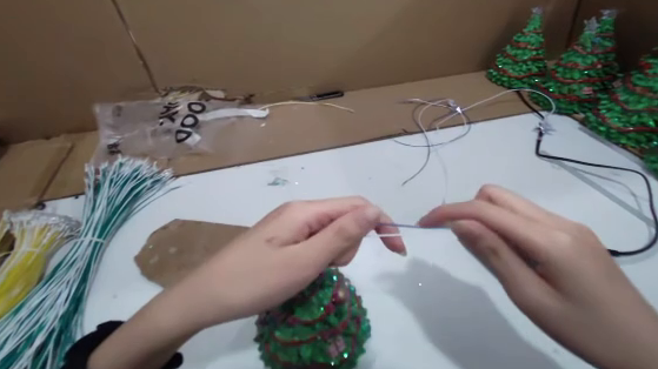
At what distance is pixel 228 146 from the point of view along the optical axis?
0.571m

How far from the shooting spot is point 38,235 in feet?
1.484

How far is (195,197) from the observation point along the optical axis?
0.521m

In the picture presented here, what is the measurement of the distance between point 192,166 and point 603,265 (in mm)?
478

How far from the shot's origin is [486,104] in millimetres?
622

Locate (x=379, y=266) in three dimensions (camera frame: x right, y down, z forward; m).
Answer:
(0.052, 0.104, 0.448)

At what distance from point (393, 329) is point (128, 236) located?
0.316m

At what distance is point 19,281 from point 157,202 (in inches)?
6.05

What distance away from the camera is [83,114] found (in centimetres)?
58.7

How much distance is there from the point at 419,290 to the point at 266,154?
0.290 meters

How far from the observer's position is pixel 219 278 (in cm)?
21.6

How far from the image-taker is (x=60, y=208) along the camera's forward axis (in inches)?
20.52

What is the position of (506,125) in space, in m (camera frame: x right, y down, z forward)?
(0.285, -0.124, 0.592)

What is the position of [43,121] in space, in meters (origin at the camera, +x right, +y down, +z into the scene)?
(-0.461, -0.130, 0.581)

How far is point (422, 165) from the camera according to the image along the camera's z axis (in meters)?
0.545

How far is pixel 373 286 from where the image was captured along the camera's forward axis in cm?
43.2
